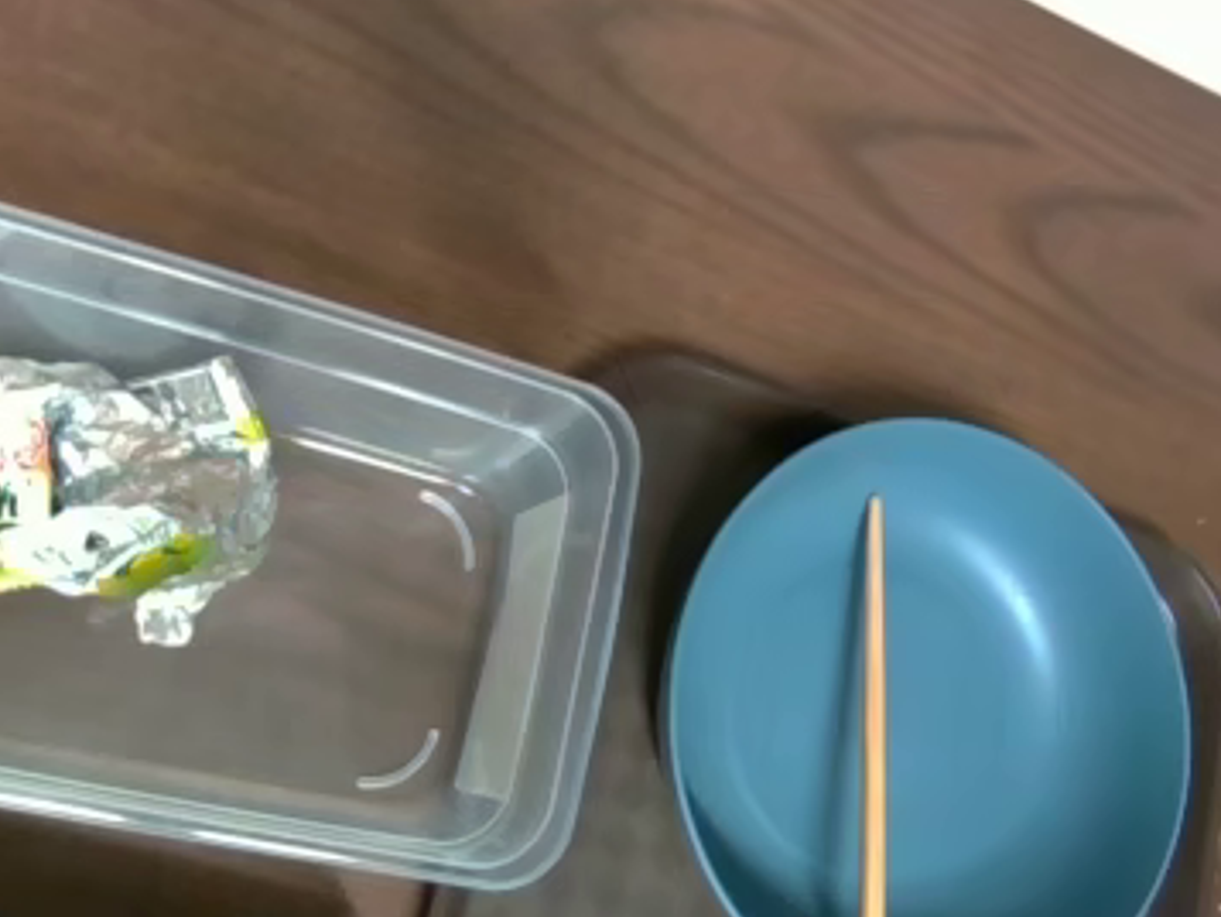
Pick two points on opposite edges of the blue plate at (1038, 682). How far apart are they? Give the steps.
Real size: about 18.8 cm
Opposite edges: (692, 591), (1175, 833)
Size in pixels = sqrt((1175 - 692)^2 + (833 - 591)^2) = 540 px
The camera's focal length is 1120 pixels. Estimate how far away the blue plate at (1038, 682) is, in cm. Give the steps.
Depth = focal length * real size / size in pixels = 1120 * 18.8 / 540 = 39.0 cm
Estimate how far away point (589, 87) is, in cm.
41.5
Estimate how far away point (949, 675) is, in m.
0.419
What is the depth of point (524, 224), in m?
0.400
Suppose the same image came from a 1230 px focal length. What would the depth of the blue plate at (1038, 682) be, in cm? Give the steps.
Depth = focal length * real size / size in pixels = 1230 * 18.8 / 540 = 42.8 cm
